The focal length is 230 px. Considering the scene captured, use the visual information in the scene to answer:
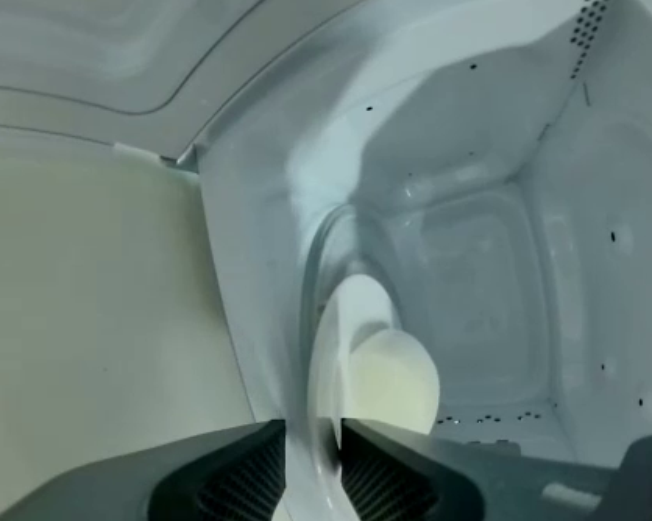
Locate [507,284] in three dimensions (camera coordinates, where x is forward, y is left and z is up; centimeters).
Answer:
(25.4, -22.7, -2.2)

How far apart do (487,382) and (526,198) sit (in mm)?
234

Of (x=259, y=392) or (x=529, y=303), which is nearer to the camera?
(x=259, y=392)

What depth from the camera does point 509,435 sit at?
0.592 ft

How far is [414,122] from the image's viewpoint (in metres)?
0.16

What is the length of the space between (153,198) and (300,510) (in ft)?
0.69

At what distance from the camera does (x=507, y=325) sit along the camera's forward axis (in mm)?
249

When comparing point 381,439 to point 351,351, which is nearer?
point 381,439

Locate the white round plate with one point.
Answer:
[329, 356]

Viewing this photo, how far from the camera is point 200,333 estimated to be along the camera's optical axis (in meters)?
0.12

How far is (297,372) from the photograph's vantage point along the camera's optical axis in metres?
0.10

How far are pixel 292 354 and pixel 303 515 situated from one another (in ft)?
0.38

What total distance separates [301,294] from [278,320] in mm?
20

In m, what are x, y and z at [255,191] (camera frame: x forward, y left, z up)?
(0.115, 0.035, 0.035)

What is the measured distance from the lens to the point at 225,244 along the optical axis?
111mm

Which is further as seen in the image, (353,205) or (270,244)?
(353,205)

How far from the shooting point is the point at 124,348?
82 mm

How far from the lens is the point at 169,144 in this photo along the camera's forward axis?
0.333 ft
